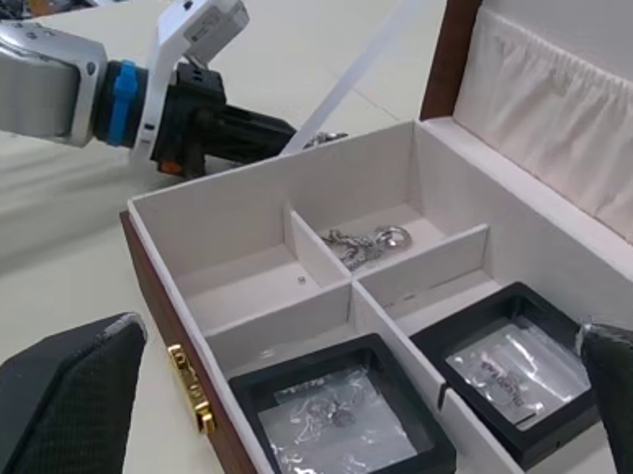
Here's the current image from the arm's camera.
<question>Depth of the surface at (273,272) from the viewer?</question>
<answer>330 mm.</answer>
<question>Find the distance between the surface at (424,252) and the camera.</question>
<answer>304 mm.</answer>
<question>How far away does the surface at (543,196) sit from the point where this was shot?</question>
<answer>309 mm.</answer>
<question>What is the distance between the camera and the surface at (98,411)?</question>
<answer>77 mm.</answer>
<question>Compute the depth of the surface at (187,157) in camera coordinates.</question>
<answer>382 mm.</answer>
